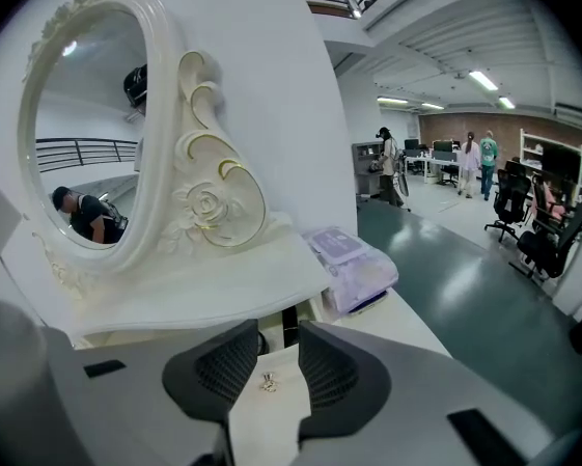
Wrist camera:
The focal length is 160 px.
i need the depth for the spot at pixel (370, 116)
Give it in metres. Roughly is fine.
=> Approx. 2.64 metres
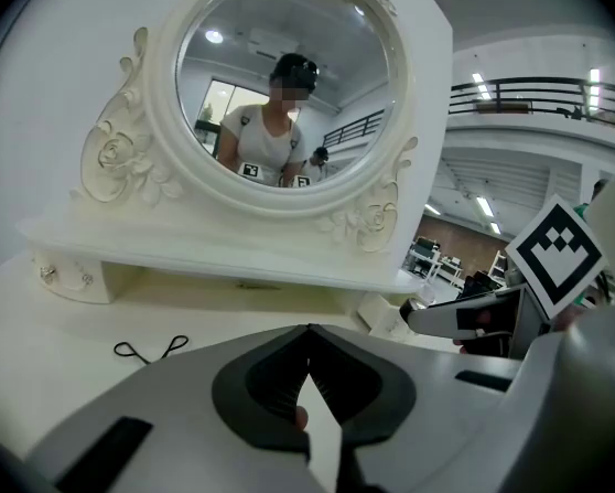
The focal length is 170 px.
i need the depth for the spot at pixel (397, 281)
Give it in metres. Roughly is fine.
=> Approx. 0.30 metres
